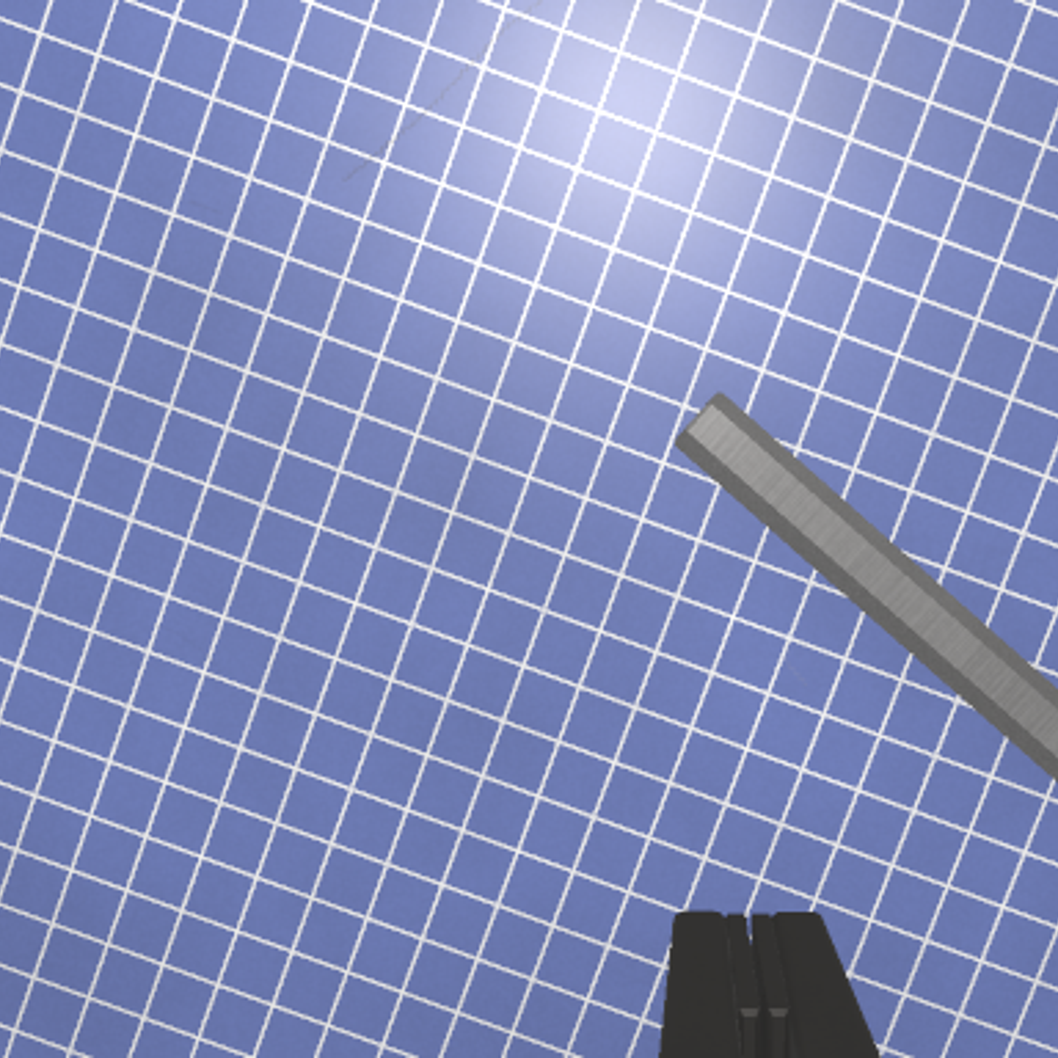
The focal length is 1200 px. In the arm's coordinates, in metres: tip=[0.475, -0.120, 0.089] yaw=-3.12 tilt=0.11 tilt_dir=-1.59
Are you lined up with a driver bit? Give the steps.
Driver bit: at (921, 615)
Where the gripper would land: (723, 832)
Gap right in the picture ~ 0.026 m
Gap up in the picture ~ 0.033 m
Picture right, in the arm's axes = (cos(yaw), sin(yaw)) = (cos(-3.12), sin(-3.12)) = (-1.000, -0.022)
Picture up, in the arm's axes = (-sin(yaw), cos(yaw)) = (0.022, -1.000)
Move = gap right * picture right + gap up * picture up = 0.026 * (-1.000, -0.022) + 0.033 * (0.022, -1.000) = (-0.025, -0.034) m
New position = tip + move = (0.475, -0.120) + (-0.025, -0.034) = (0.450, -0.154) m
Length of the move = sqrt((-0.025)**2 + (-0.034)**2) = 0.042 m
Lined up (within 0.02 m)? 0.042 >= 0.02, so no
